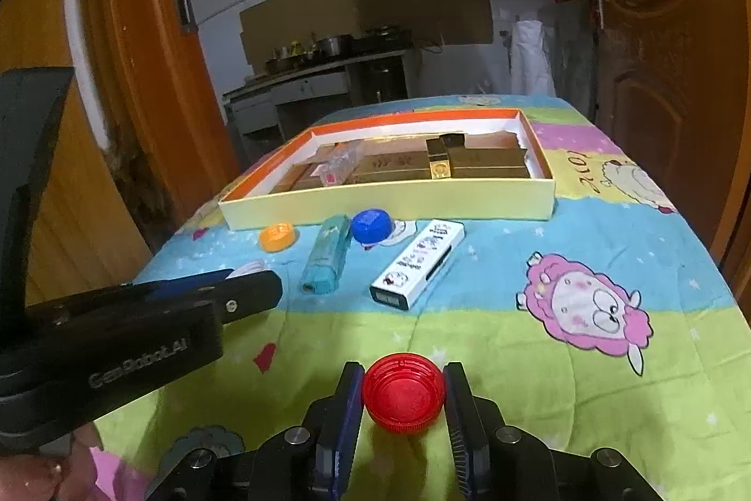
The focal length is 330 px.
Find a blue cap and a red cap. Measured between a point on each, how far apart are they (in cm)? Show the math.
Blue cap: pixel (372, 226), depth ≈ 23.9 cm
Red cap: pixel (404, 387), depth ≈ 11.4 cm
Difference across the image ≈ 8.2 cm
Depth difference = 23.9 − 11.4 = 12.5 cm
Distance = √(difference across the image² + depth difference²) = √(8.2² + 12.5²) = 14.9 cm
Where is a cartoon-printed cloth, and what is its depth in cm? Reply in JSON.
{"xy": [595, 321], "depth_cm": 15.8}
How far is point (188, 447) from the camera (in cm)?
13.4
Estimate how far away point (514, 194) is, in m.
0.224
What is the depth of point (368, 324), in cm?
18.2
